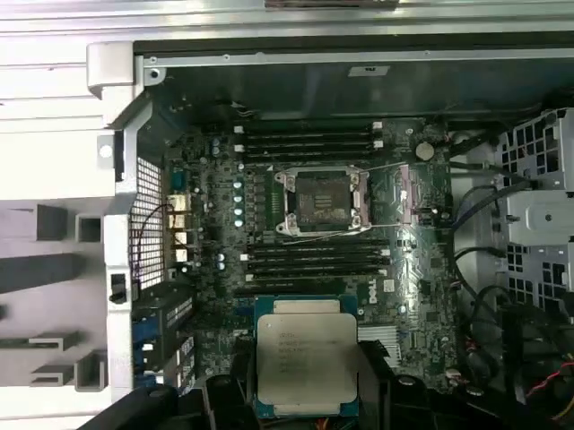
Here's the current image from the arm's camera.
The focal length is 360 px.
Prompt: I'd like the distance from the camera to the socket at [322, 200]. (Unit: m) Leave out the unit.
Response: 0.388

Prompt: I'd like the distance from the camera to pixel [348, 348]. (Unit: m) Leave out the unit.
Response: 0.146

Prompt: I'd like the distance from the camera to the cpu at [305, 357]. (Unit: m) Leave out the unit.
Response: 0.145

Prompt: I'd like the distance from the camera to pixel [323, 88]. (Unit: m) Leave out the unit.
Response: 0.314

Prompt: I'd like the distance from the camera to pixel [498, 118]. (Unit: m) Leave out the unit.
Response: 0.403

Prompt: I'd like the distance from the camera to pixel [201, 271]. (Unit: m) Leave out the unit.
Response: 0.385

